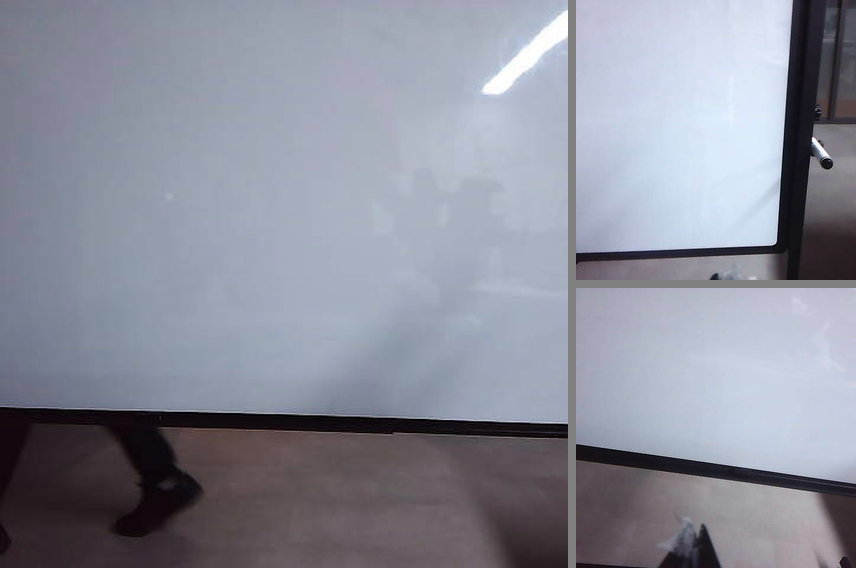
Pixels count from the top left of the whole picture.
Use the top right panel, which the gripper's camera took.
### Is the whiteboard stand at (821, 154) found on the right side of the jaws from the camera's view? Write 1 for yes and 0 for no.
1

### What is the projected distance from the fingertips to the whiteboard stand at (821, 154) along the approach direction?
10.9 inches.

